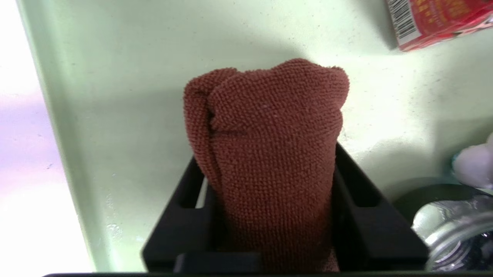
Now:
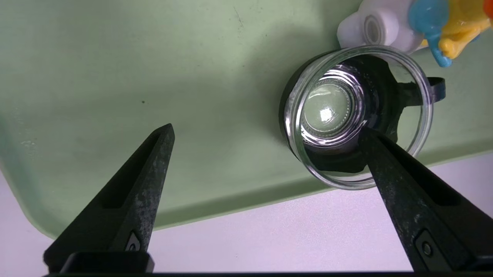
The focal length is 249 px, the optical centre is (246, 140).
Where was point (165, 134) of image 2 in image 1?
on the gripper
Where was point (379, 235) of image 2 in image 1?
out of view
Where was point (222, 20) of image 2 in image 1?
hidden
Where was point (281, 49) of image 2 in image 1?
[383, 166]
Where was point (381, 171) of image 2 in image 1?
on the gripper
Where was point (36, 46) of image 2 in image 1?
[139, 142]
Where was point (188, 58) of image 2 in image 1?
hidden
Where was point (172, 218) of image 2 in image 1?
out of view
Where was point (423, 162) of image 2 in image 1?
out of view
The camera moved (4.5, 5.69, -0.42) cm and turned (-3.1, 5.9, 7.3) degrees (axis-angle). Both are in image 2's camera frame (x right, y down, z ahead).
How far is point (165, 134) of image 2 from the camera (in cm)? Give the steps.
Match in image 1: it moves with the camera, so can't triangulate
Depth ≈ 11.1 cm
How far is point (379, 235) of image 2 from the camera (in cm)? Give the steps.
Match in image 1: out of view, so can't triangulate
Depth ≈ 21.5 cm
